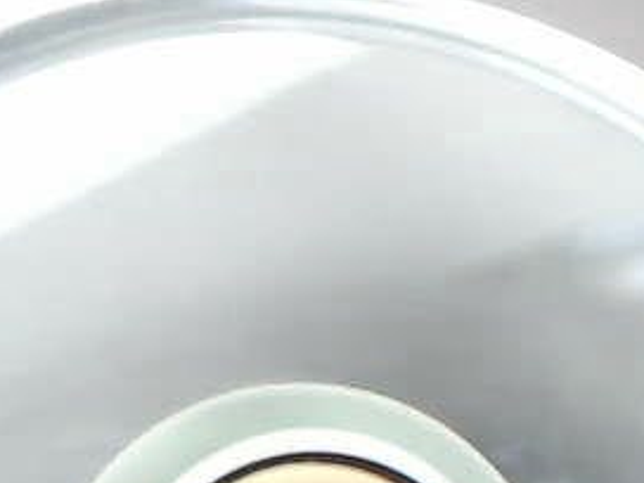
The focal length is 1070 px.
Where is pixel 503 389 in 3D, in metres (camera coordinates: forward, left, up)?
(0.530, -0.090, -0.073)

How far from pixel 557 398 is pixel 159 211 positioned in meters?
0.281

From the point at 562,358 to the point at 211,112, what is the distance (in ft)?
0.967

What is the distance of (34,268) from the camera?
2.208ft

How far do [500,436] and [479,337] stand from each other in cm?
5.8

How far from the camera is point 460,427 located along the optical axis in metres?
0.526

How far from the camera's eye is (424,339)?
561 millimetres

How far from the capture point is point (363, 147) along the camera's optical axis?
25.58 inches

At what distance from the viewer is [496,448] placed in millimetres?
512

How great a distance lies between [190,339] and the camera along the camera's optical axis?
60.8 centimetres

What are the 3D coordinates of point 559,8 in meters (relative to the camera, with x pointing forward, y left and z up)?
(0.669, -0.143, 0.139)

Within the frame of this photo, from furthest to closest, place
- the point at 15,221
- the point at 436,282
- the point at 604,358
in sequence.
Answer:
1. the point at 15,221
2. the point at 436,282
3. the point at 604,358

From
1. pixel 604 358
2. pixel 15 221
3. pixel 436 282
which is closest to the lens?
pixel 604 358

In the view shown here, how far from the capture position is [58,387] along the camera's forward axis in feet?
2.017

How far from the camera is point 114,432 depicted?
0.587 metres

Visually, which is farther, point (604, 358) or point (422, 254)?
point (422, 254)

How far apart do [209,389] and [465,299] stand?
14.8cm

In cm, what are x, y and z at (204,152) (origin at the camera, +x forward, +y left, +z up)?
(68.7, 7.4, 5.5)

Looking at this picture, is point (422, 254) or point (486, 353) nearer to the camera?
point (486, 353)

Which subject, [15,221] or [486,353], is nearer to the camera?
[486,353]

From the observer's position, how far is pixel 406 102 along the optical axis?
2.160ft

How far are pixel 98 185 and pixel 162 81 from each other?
0.282ft
